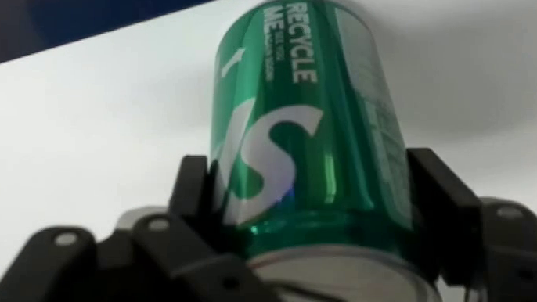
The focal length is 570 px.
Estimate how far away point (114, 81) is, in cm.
22.0
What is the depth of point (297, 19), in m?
0.178
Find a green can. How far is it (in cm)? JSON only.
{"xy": [311, 192], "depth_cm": 13.1}
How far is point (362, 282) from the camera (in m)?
0.120
